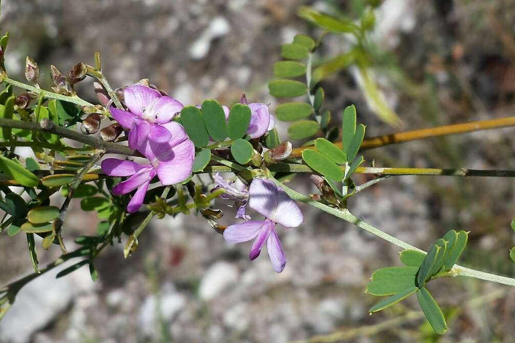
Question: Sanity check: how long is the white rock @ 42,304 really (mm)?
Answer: 54 millimetres

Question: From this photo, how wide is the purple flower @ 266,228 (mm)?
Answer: 14 millimetres

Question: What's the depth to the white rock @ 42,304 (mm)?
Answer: 470 millimetres

